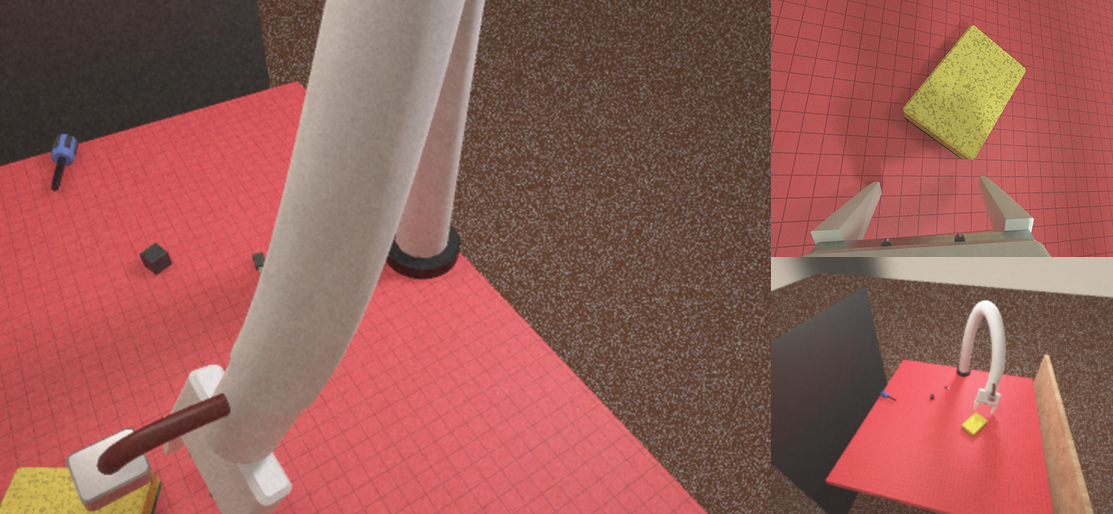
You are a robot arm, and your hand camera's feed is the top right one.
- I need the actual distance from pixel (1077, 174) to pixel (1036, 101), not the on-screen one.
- Roughly 102 mm
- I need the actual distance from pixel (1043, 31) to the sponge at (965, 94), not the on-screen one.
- Roughly 175 mm
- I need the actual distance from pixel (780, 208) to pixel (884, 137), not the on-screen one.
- Roughly 89 mm
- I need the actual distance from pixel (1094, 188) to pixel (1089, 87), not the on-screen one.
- Roughly 135 mm
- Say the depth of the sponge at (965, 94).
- Roughly 122 mm
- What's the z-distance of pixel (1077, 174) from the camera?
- Roughly 171 mm
